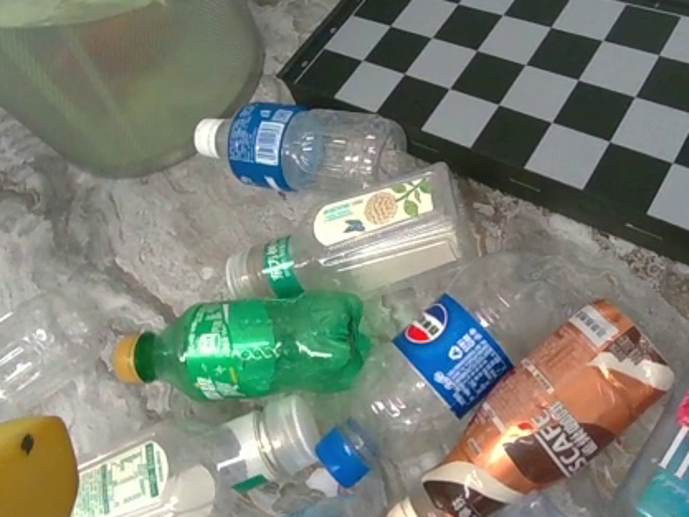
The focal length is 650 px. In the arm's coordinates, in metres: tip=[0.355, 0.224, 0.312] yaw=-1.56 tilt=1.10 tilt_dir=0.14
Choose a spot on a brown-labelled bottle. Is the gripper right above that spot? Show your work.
Brown-labelled bottle: pixel (547, 423)
Where the gripper would land: below the picture
Offset right in the picture ≈ 0.023 m
Offset up in the picture ≈ 0.071 m
Picture right, in the arm's axes = (cos(yaw), sin(yaw)) = (cos(-1.56), sin(-1.56)) = (0.011, -1.000)
Picture up, in the arm's axes = (-sin(yaw), cos(yaw)) = (1.000, 0.011)
Move = offset right * picture right + offset up * picture up = 0.023 * (0.011, -1.000) + 0.071 * (1.000, 0.011) = (0.071, -0.022) m
New position = tip + move = (0.355, 0.224) + (0.071, -0.022) = (0.426, 0.202) m
Distance to move = sqrt(0.071^2 + (-0.022)^2) = 0.074 m
Lined up (within 0.02 m)? 0.074 >= 0.02, so no
